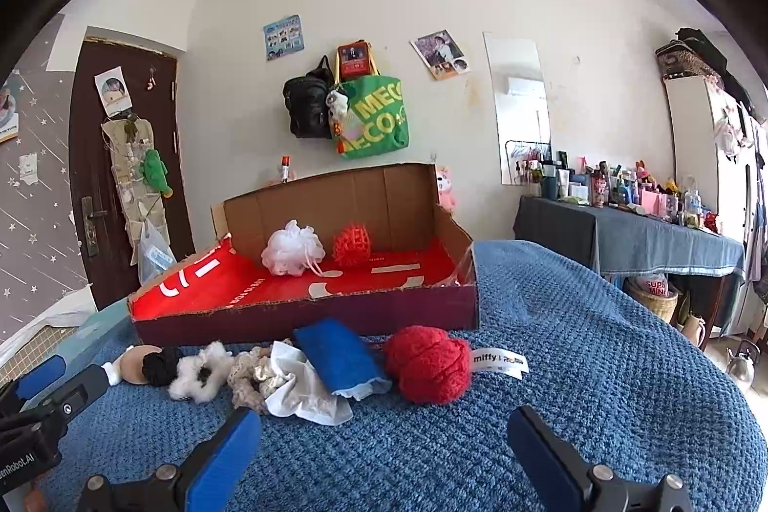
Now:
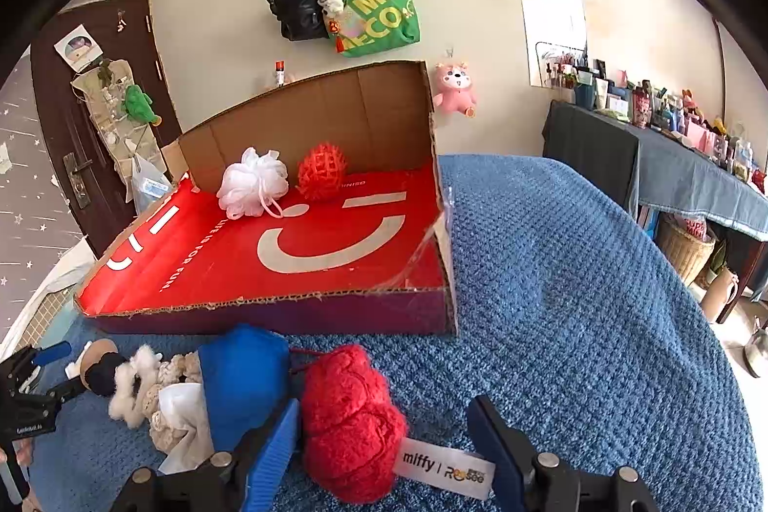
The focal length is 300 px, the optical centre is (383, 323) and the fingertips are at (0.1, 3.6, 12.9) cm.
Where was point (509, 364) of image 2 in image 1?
[516, 337]
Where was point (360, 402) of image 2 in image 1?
[439, 338]
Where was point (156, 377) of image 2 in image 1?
[234, 362]
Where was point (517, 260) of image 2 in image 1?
[507, 294]
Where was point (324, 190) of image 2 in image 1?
[357, 259]
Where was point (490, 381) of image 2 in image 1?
[507, 345]
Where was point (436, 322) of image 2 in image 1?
[468, 314]
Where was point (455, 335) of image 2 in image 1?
[478, 328]
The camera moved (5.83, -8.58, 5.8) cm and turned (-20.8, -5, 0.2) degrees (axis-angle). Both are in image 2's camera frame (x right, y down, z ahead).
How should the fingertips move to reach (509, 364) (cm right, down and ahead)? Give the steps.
Same point in image 1: (516, 337)
Lens distortion: small
Without the rotation = (516, 337) rotated by (20.8, 5, -0.2) degrees = (557, 222)
Parallax in y = 222 - 364 = -142 px
Pixels from centre = 222 - 323 = -101 px
Depth = (focal length * move down - pixels from centre * move ahead) / parallax = (300 * (-8.58) - (-101) * 5.8) / (-142) = (-2574 - (-585.8)) / (-142) = -1988.2 / (-142) = 14.0 cm
Right of the camera: about 6.3 cm
Down from the camera: about 2.1 cm
From the fingertips = (right, down, depth) - fingertips = (6.3, 2.1, 14.0) - (0.1, 3.6, 12.9) = (6.2, -1.5, 1.1) cm
Between the fingers? no
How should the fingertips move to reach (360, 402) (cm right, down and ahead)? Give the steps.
Same point in image 1: (439, 338)
Lens distortion: small
Without the rotation = (439, 338) rotated by (20.8, 5, -0.2) degrees = (470, 225)
Parallax in y = 225 - 402 = -177 px
Pixels from centre = 225 - 323 = -98 px
Depth = (focal length * move down - pixels from centre * move ahead) / parallax = (300 * (-8.58) - (-98) * 5.8) / (-177) = (-2574 - (-568.4)) / (-177) = -2005.6 / (-177) = 11.3 cm
Right of the camera = (x - centre x) * depth / focal length = (360 - 383) * 11.3 / 300 = -0.9 cm
Down from the camera = (y - centre y) * depth / focal length = (402 - 323) * 11.3 / 300 = 3.0 cm
From the fingertips = (right, down, depth) - fingertips = (-0.9, 3.0, 11.3) - (0.1, 3.6, 12.9) = (-1.0, -0.6, -1.6) cm
Between the fingers? yes
